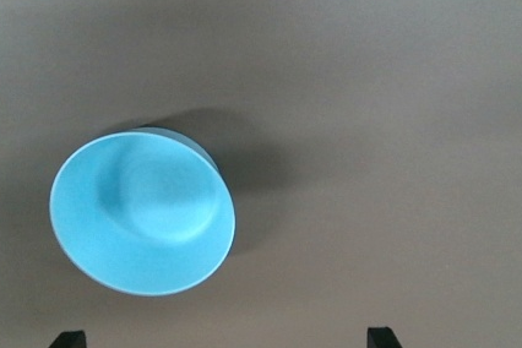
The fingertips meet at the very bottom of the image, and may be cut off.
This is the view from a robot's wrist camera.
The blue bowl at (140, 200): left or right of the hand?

left

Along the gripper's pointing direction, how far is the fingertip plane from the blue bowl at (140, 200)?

Estimated 0.194 metres.

